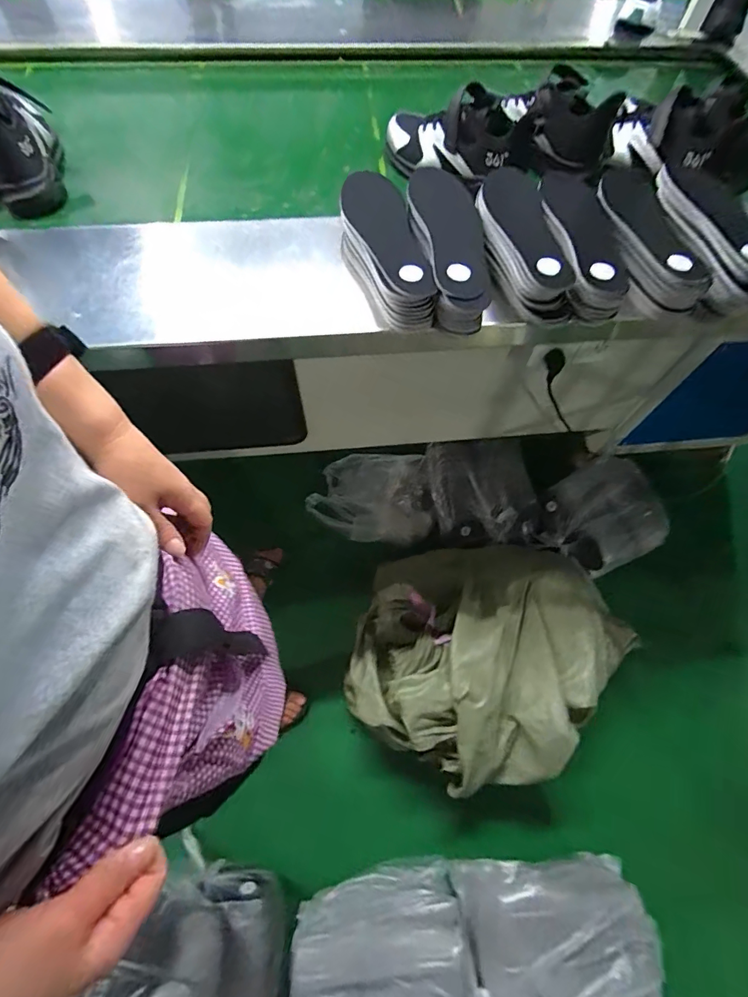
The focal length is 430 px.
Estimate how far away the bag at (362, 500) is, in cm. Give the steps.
Edge pixels: (305, 500), (431, 500)
Physical size ≈ 34.9 cm
Apparent size = 431 - 305 = 126 px
Distance from the camera = focal length · physical size / apparent size = 430 · 34.9 / 126 = 119.1 cm
